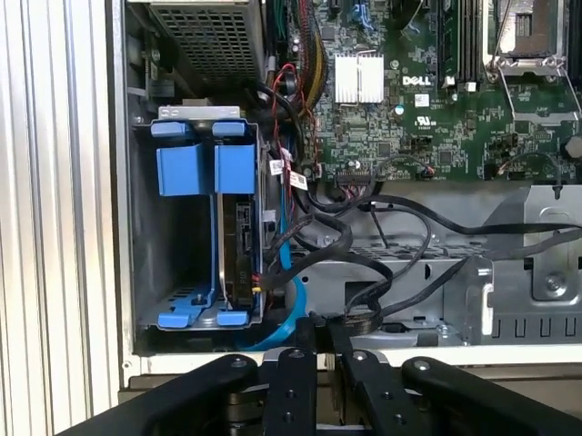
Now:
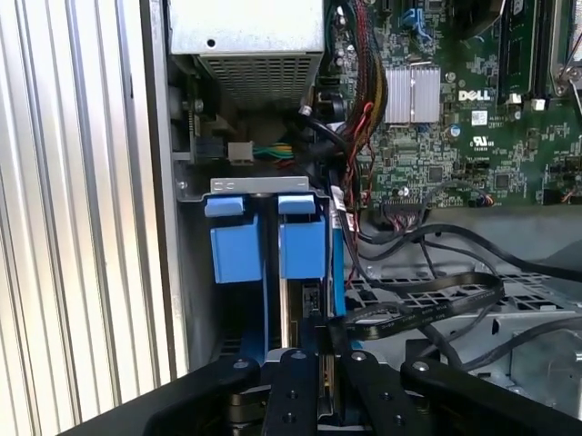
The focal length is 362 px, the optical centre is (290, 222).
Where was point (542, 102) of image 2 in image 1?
[473, 84]
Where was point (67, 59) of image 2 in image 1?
[61, 46]
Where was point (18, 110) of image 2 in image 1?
[15, 89]
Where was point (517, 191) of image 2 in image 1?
[460, 166]
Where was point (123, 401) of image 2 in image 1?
[92, 363]
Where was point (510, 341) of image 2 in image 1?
[437, 280]
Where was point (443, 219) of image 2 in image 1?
[393, 192]
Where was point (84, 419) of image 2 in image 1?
[53, 380]
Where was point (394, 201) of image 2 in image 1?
[346, 172]
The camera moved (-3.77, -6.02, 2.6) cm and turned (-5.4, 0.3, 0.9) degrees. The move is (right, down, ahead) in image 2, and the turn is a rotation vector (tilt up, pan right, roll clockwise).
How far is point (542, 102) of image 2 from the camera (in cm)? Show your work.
In image 1: (473, 84)
Lens distortion: small
Corrected for the turn = (473, 84) rotated by (5.4, -0.3, -0.9) degrees = (476, 41)
Disparity in x = 476 - 542 = -66 px
Pixels from centre = 476 - 290 = 186 px
Depth = (focal length × move right - pixels from centre × move ahead) / disparity = (362 × (-3.77) - 186 × 2.6) / (-66) = (-1364.74 - 483.6) / (-66) = -1848.34 / (-66) = 28.0 cm
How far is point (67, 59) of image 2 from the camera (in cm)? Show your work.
In image 1: (61, 46)
Lens distortion: small
Corrected for the turn = (61, 46) rotated by (5.4, -0.3, -0.9) degrees = (43, 5)
Disparity in y = 5 - 59 = -54 px
Pixels from centre = 5 - 222 = -217 px
Depth = (focal length × move down - pixels from centre × move ahead) / disparity = (362 × (-6.02) - (-217) × 2.6) / (-54) = (-2179.24 - (-564.2)) / (-54) = -1615.04 / (-54) = 29.9 cm
